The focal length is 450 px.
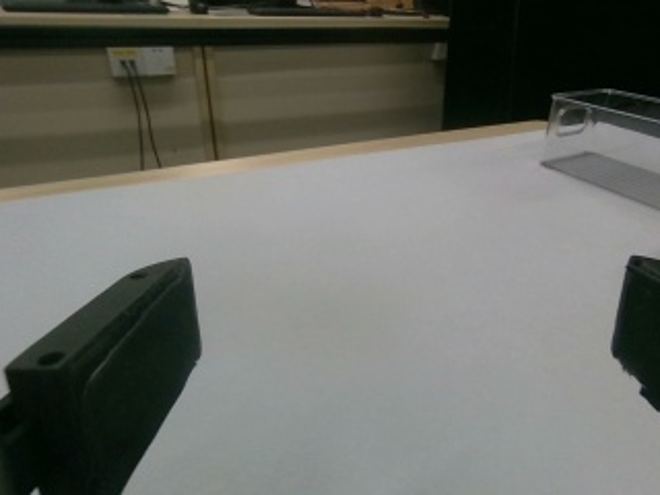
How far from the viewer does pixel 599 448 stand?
17.7cm

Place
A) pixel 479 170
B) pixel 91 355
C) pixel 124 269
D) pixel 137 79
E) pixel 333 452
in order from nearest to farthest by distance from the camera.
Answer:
pixel 91 355, pixel 333 452, pixel 124 269, pixel 479 170, pixel 137 79

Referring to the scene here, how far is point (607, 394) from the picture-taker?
0.200m

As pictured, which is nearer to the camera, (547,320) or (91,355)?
(91,355)

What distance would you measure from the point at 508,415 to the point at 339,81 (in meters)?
1.612

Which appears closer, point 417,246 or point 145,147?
point 417,246

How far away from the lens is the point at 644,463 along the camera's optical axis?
0.170 m

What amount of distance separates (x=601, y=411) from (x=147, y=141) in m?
1.460

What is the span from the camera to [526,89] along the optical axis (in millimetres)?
1289

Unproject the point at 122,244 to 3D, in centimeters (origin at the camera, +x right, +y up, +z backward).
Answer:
(-14.2, 0.2, -32.0)

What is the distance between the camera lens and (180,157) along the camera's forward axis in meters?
1.503

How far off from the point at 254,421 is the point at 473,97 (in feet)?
4.689

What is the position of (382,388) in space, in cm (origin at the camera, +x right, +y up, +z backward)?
(2.5, -6.6, -20.8)

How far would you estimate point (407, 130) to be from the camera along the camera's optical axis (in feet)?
6.304

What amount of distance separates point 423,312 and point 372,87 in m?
1.617

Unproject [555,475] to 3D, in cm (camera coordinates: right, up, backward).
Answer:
(8.8, -8.9, -16.8)

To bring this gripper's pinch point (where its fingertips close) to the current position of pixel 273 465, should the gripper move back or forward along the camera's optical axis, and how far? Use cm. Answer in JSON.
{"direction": "forward", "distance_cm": 6.4}

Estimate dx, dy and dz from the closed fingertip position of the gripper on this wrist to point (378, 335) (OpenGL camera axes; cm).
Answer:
(0.9, -3.9, -12.7)

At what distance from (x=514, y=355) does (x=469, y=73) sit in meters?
1.347

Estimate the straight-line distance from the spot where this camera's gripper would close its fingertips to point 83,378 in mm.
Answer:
72

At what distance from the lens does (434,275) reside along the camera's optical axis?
288 mm

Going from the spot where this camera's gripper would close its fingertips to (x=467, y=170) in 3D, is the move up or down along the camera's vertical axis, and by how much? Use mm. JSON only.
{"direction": "up", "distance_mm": 87}

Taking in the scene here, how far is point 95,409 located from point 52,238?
1.015 feet

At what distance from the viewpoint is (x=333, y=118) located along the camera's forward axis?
171.3 centimetres

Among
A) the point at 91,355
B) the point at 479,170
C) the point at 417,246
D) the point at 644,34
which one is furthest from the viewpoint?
the point at 644,34

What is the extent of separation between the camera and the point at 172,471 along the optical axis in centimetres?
17.5

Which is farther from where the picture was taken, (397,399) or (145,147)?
(145,147)
